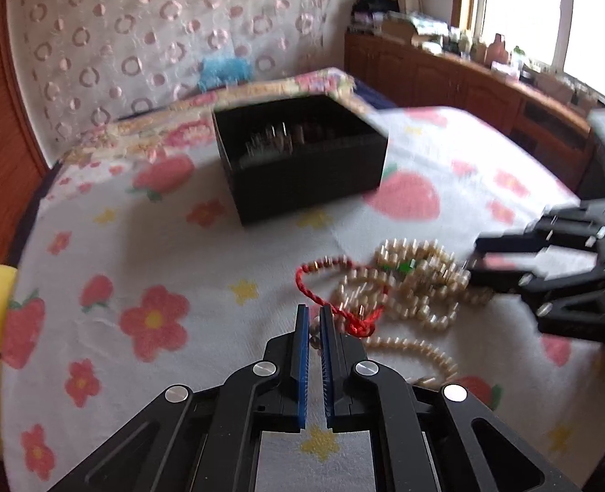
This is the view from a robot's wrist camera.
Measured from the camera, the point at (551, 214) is 0.158 m away.
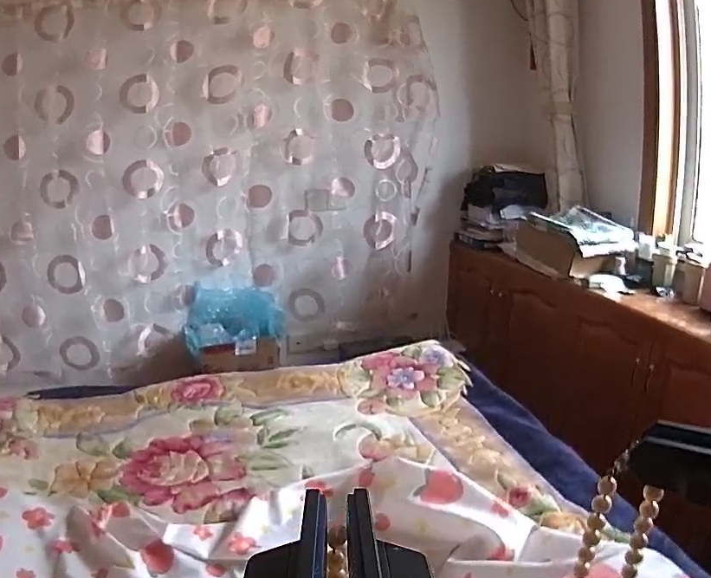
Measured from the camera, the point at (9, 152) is 1.592 m away.
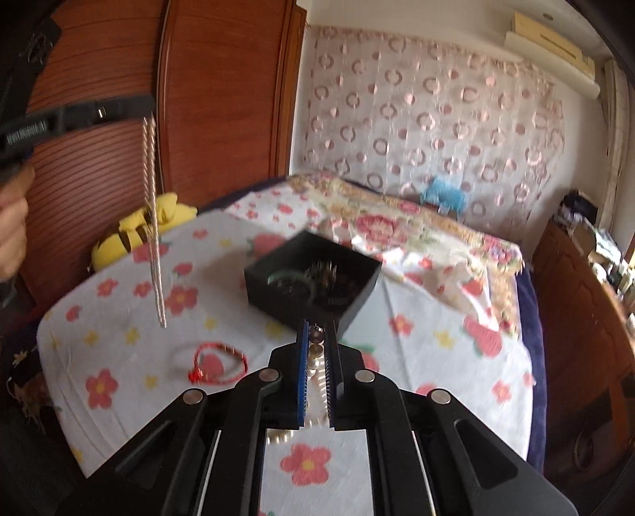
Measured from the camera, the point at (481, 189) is 1.565 m away.
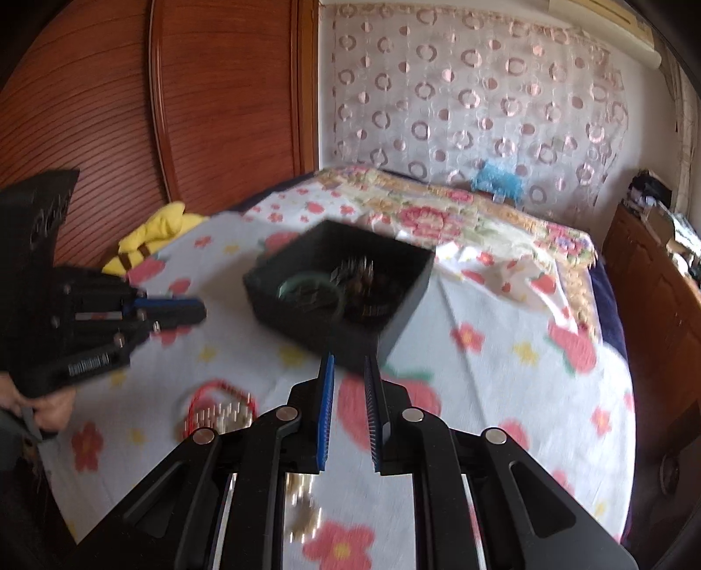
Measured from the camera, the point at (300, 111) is 1.083 m away.
